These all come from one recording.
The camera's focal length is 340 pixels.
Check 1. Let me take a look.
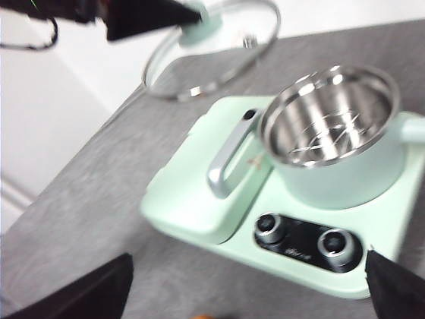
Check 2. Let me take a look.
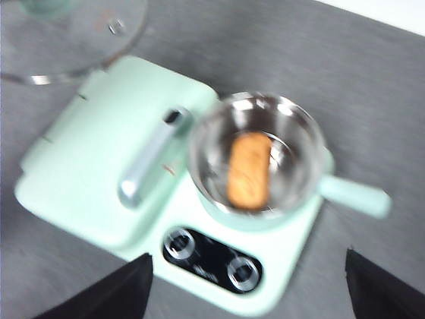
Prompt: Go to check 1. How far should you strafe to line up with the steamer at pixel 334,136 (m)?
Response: I need to move sideways to line up with the steamer at pixel 334,136, and the move is 0.102 m to the right.

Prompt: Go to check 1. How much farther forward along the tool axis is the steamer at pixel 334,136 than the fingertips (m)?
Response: The remaining forward travel before the fingers are even with the steamer at pixel 334,136 is 0.297 m.

